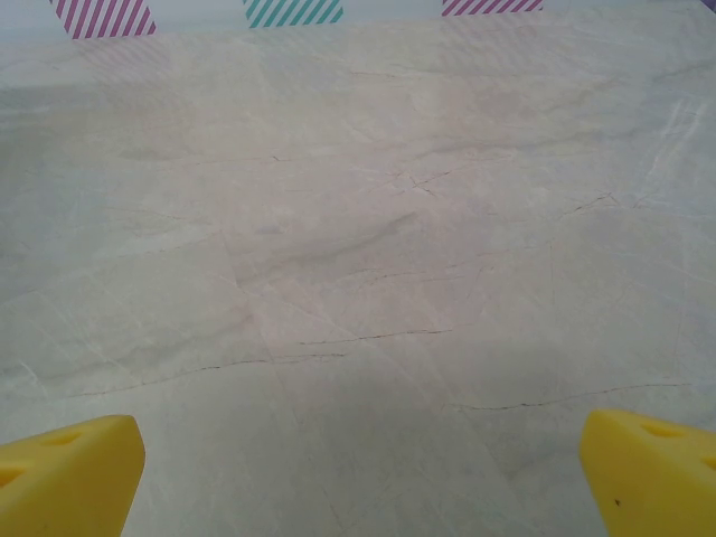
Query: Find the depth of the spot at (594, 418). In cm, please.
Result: Somewhere near 8.9 centimetres.
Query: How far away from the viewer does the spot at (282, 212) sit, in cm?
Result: Close to 23.6 centimetres.
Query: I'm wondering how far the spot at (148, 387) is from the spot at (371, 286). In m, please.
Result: 0.102 metres or so.
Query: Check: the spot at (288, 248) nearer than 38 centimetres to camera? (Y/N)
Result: Y
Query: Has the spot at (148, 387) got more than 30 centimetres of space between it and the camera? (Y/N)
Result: N
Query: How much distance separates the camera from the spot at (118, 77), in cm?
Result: 35.1 centimetres from the camera.
